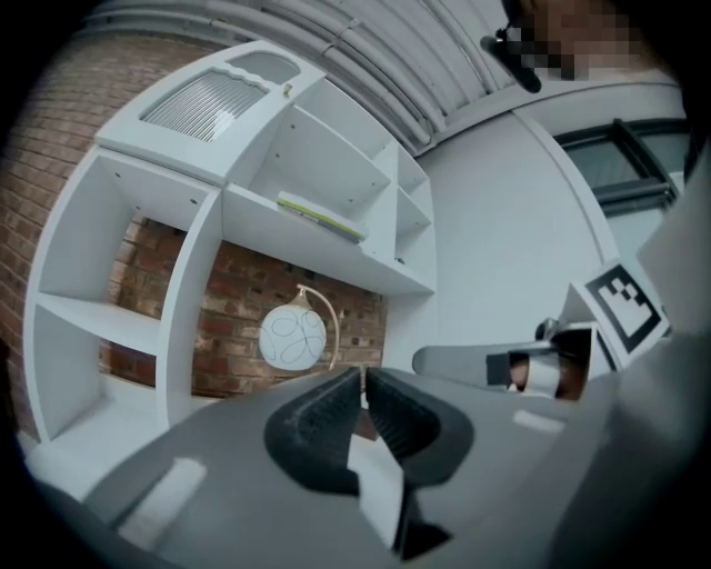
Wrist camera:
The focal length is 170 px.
Is pixel (419,295) in excess of 100 cm from the lens? (Y/N)
Answer: N
At which pixel can you see a white shelf, and how far away, in centimetres? If it isn't there, say "absent".
Answer: (279,236), 35 cm
Which is nearer to us in this shot, pixel (391,152) or pixel (247,322)?
Answer: pixel (247,322)
Would you say pixel (418,198) or the book is farther from the camera? If it isn't there, say "absent".
Answer: pixel (418,198)
